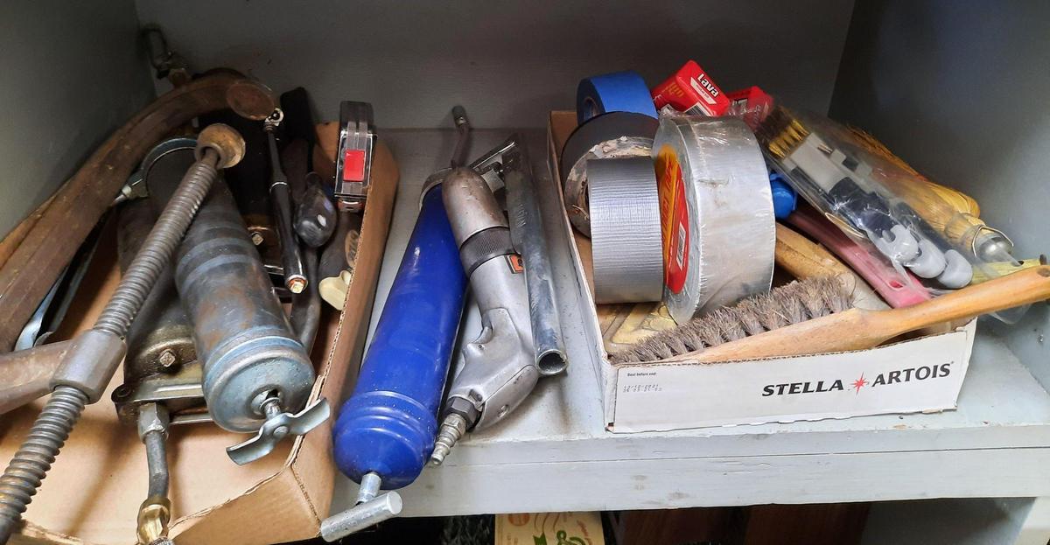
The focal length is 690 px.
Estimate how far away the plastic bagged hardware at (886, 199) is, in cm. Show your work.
Edges: (764, 115), (993, 277)
Actual size: about 24.4 cm
Size in the image = sqrt((993 - 764)^2 + (277 - 115)^2) = 281 px
Depth = focal length * actual size / size in the image = 690 * 24.4 / 281 = 59.9 cm
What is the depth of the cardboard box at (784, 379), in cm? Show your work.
Edges: (600, 358), (975, 328)
Actual size: about 25.3 cm
Size in the image = sqrt((975 - 600)^2 + (358 - 328)^2) = 376 px
Depth = focal length * actual size / size in the image = 690 * 25.3 / 376 = 46.4 cm
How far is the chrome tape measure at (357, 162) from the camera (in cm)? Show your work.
Edges: (359, 101), (351, 211)
Actual size: about 10.7 cm
Size in the image = sqrt((359 - 351)^2 + (211 - 101)^2) = 110 px
Depth = focal length * actual size / size in the image = 690 * 10.7 / 110 = 67.1 cm
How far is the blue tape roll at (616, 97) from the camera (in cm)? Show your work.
Edges: (576, 99), (651, 93)
Actual size: about 7.5 cm
Size in the image = sqrt((651 - 576)^2 + (99 - 93)^2) = 75 px
Depth = focal length * actual size / size in the image = 690 * 7.5 / 75 = 69.0 cm
